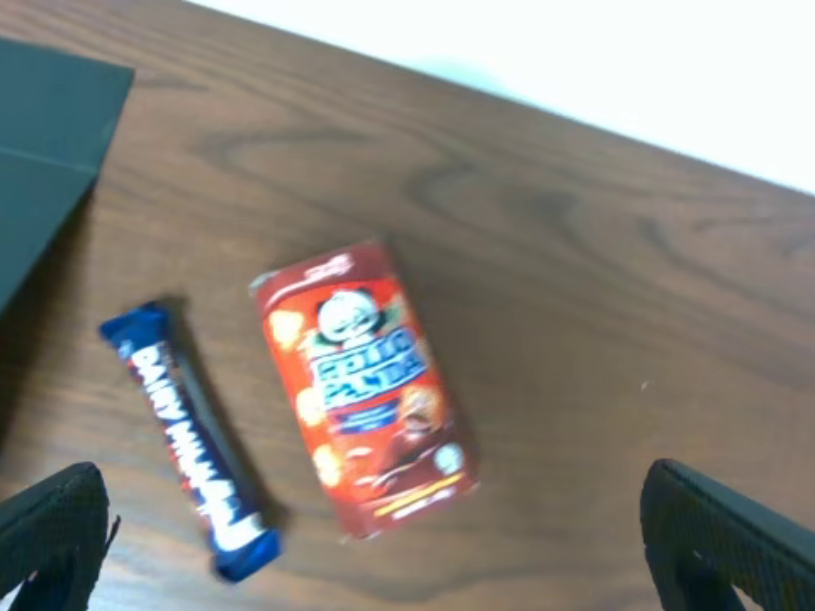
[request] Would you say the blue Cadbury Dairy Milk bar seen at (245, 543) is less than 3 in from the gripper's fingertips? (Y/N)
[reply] N.
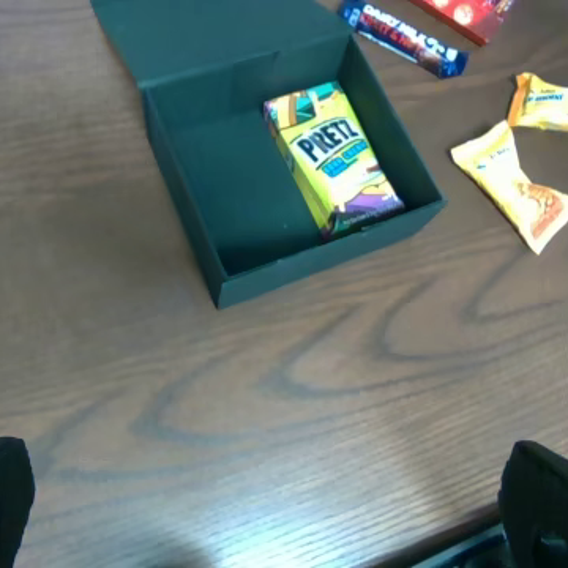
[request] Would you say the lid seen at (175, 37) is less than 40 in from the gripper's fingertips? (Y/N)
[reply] Y.
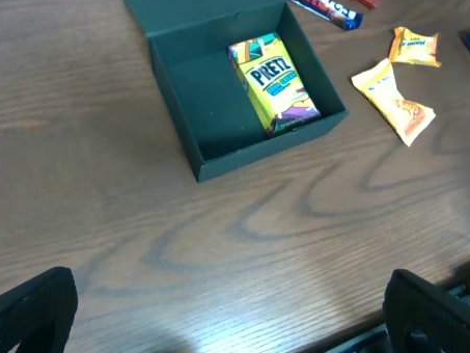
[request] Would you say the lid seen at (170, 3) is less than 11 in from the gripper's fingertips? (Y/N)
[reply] N.
